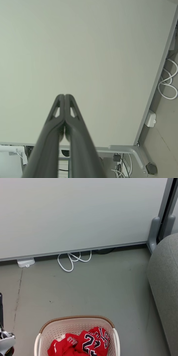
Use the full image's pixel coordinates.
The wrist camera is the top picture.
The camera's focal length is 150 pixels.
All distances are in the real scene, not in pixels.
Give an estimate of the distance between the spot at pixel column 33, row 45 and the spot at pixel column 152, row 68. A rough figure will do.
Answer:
approx 60 cm
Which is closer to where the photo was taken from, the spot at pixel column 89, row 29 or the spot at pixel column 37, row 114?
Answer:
The spot at pixel column 89, row 29 is closer to the camera.
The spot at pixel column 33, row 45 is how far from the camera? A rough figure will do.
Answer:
About 65 cm.
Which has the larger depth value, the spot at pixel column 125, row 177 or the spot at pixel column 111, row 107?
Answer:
Farther: the spot at pixel column 125, row 177
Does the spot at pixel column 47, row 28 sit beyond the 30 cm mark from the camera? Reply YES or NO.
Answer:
YES
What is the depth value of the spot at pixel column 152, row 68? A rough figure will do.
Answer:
Maybe 78 cm.
